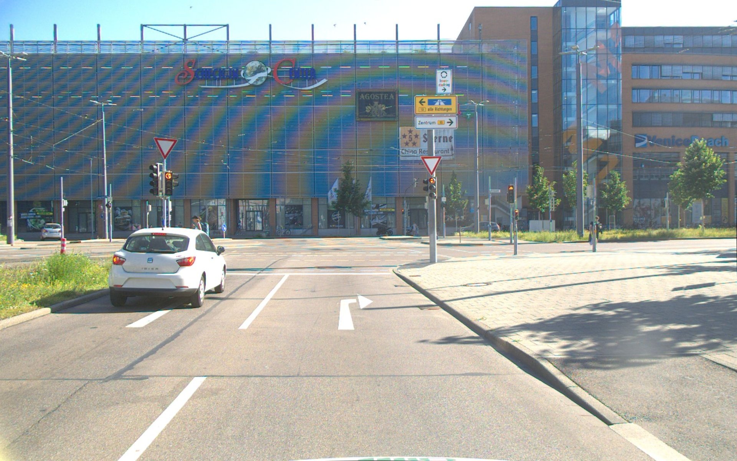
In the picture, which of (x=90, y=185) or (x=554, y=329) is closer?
(x=554, y=329)

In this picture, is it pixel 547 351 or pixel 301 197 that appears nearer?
pixel 547 351

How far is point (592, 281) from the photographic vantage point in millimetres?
14563

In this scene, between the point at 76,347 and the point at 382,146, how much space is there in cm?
7164

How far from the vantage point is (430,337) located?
8919 mm

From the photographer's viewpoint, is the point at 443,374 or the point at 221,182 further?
the point at 221,182

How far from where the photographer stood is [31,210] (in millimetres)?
77603

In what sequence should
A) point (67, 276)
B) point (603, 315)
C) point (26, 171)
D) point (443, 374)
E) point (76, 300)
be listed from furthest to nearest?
point (26, 171), point (67, 276), point (76, 300), point (603, 315), point (443, 374)

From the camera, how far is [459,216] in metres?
79.5

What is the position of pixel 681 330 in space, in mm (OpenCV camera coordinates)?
(4131, 1327, 8329)

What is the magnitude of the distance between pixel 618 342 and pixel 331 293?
7.71 m

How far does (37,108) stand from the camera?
77130 millimetres

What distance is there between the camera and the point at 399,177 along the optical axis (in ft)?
258

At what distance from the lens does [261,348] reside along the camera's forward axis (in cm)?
803

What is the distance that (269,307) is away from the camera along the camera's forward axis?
12.0 meters

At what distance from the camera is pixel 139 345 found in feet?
27.0

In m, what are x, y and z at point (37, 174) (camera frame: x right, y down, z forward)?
(-42.07, -6.22, 77.33)

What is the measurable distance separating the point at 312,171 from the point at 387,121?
11.3m

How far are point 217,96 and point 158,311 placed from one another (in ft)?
231

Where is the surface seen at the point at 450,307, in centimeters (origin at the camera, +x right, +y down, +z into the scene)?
(145, 147, 1174)

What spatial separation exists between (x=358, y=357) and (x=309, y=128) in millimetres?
72400

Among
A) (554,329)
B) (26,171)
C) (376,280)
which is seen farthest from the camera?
(26,171)

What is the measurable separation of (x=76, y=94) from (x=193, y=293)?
76.2m
